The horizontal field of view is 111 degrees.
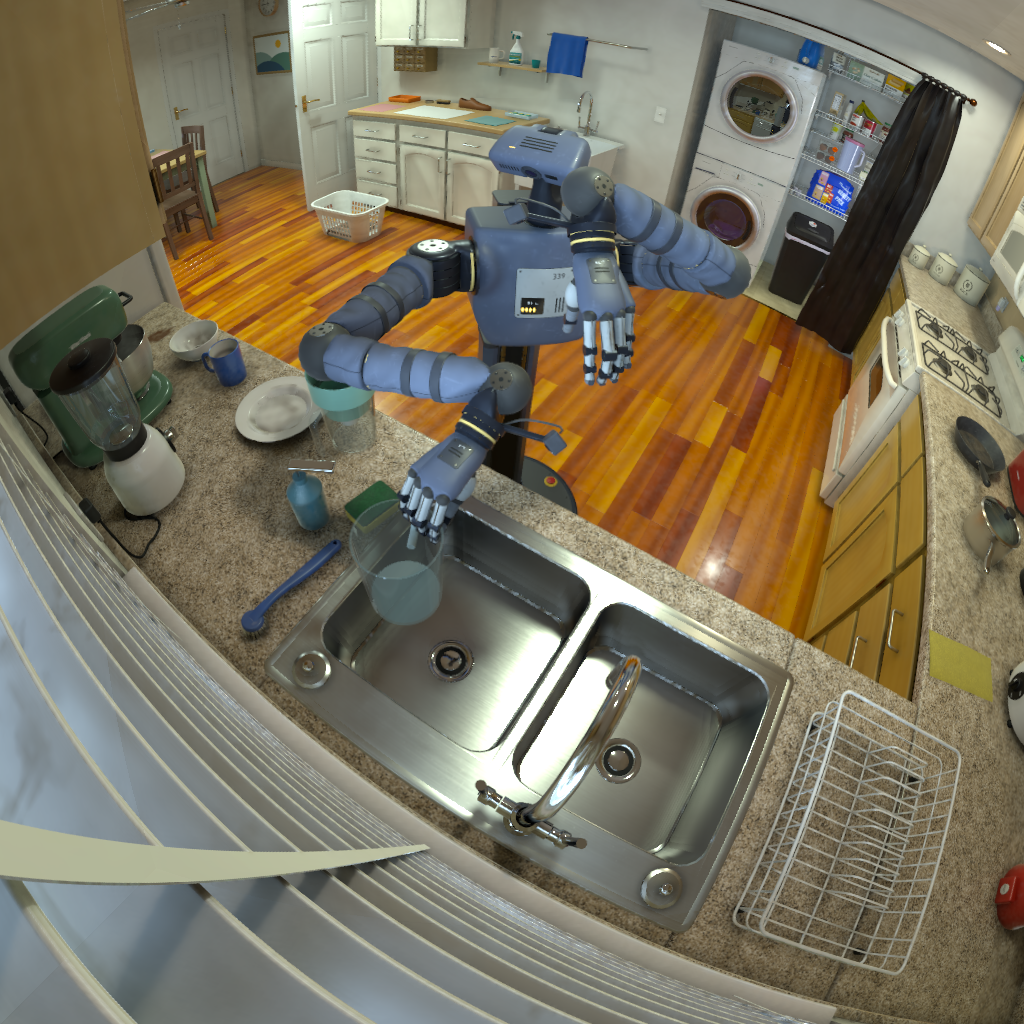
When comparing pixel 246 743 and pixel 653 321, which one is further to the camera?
pixel 653 321

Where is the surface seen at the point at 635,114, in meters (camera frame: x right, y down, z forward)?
(0.838, -2.698, 2.803)

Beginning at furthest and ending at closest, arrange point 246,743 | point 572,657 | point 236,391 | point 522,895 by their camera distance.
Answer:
point 236,391
point 572,657
point 522,895
point 246,743

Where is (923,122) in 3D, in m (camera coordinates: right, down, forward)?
(2.346, -2.220, 1.749)

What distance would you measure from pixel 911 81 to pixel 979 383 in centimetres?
189.2

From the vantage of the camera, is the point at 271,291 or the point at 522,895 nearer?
the point at 522,895

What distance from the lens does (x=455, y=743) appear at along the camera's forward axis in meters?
0.760

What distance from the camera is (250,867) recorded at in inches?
3.22

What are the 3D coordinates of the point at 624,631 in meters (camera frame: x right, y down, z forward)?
(0.218, 0.232, 0.990)

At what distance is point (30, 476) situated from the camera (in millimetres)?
432

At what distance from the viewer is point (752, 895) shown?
0.625 metres

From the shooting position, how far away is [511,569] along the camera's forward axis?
1.062 m

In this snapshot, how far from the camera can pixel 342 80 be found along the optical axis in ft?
10.458

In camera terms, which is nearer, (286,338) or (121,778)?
(121,778)

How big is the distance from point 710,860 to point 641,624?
0.447 m

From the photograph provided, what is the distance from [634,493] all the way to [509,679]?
1432mm

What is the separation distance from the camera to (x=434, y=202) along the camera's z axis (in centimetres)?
351.3

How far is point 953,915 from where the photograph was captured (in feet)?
1.788

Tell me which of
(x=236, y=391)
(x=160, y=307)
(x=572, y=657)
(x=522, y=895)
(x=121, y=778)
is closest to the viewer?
(x=121, y=778)

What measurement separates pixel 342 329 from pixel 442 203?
3.391 m

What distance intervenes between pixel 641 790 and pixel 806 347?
336.6 cm

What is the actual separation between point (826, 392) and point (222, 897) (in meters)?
3.580

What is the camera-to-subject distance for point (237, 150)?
4.416 metres
